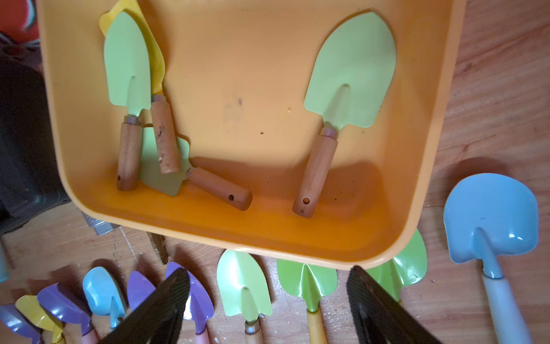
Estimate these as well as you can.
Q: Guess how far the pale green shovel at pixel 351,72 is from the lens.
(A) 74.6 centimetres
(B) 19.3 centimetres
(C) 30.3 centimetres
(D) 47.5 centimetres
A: B
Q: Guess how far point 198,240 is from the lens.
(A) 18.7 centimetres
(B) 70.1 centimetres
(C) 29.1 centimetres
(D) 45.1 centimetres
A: A
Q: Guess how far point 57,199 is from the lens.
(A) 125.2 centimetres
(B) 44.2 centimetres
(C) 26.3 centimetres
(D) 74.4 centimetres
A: C
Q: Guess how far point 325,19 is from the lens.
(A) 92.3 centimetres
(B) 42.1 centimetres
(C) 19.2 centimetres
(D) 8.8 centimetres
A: C
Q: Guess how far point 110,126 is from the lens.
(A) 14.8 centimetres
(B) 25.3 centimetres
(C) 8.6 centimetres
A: B
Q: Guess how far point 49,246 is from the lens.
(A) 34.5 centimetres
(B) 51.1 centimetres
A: A
